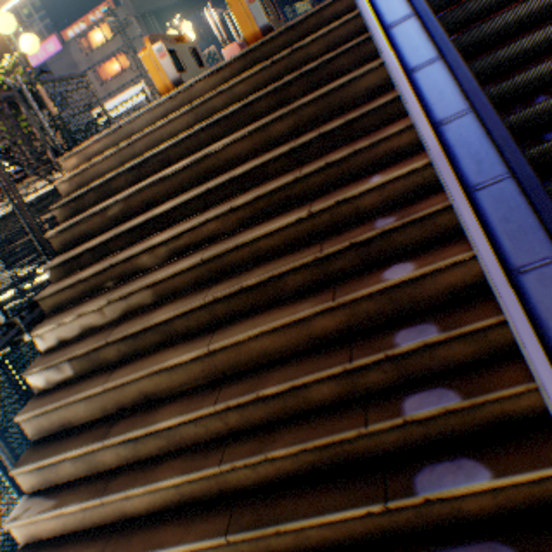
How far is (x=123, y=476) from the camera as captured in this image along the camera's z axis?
4146 mm

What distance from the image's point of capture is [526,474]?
3004 millimetres

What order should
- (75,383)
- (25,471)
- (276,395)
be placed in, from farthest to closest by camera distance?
(75,383) > (25,471) > (276,395)

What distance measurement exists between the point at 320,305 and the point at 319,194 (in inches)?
46.7

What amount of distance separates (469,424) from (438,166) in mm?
1481

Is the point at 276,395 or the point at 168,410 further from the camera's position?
the point at 168,410

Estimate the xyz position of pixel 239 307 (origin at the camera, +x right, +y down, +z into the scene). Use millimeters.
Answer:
(-315, 238, 4442)

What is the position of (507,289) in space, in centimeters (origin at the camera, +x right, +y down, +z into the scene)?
(107, 5, 280)

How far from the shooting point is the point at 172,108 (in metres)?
6.35

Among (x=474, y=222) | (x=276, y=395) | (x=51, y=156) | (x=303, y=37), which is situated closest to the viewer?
(x=474, y=222)

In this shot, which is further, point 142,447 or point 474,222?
point 142,447

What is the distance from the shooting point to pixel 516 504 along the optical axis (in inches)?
122

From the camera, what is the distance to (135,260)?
5210 millimetres

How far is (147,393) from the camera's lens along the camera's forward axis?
4.46 meters

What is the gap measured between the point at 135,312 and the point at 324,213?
6.42ft

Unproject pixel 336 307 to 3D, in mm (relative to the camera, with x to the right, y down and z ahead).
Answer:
(391, 203, 3934)

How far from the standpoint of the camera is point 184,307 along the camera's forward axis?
4507mm

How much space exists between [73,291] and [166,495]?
241 cm

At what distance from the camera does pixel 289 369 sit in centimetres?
393

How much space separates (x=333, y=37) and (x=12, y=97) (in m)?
4.21

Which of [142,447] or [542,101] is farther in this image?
[542,101]

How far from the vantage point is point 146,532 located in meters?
3.86

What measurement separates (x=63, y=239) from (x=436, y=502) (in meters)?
4.63
